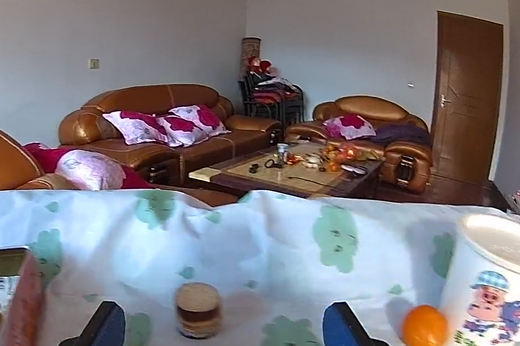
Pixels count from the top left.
Pushing the white cartoon mug from its left side in the image, would it travel toward the middle or the edge of the photo?
Options: the edge | the middle

the edge

Suppose the robot wants the white cartoon mug dead centre in its view. Should it rotate the camera left or right?
Options: left | right

right

